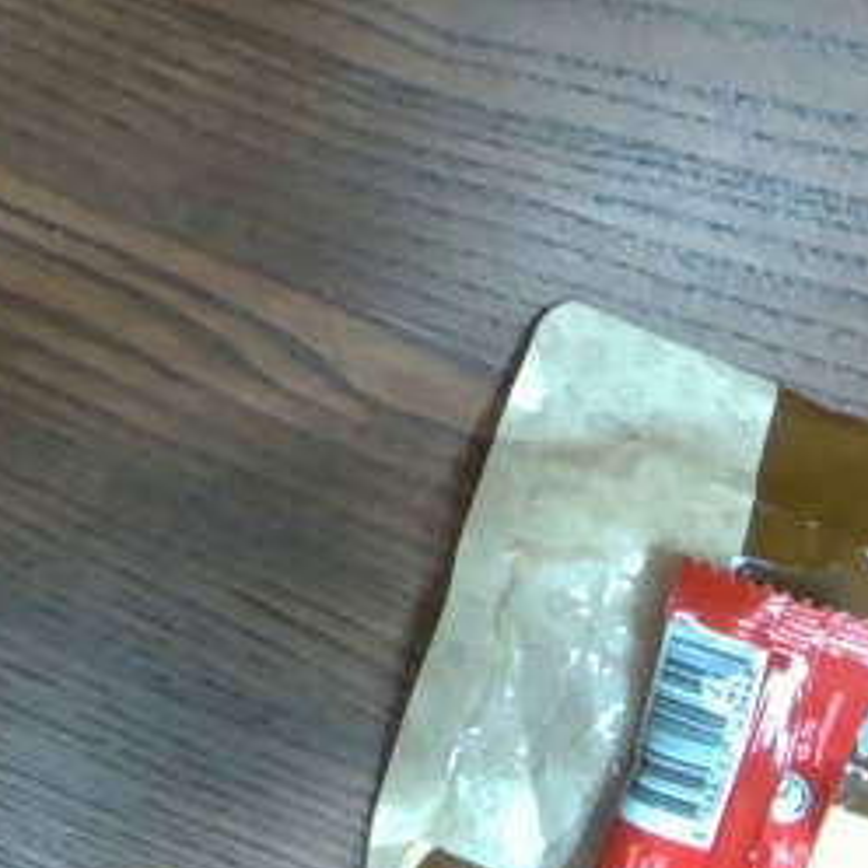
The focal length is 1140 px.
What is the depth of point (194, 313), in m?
0.203
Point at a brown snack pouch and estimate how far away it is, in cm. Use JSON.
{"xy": [666, 463], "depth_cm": 19.3}
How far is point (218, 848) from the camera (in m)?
0.215
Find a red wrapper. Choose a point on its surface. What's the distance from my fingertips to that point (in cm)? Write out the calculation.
Where the fingertips would meet: pixel (285, 751), depth ≈ 9.5 cm
Red wrapper: pixel (768, 663), depth ≈ 17.2 cm
Forward = object depth - fingertip depth = 17.2 - 9.5 = 7.7 cm
Right of the fingertips ≈ 7.3 cm
Down from the fingertips ≈ 1.4 cm
Straight-line distance = √(forward² + right² + down²) = √(7.7² + 7.3² + 1.4²) = 10.7 cm
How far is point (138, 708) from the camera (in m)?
0.212
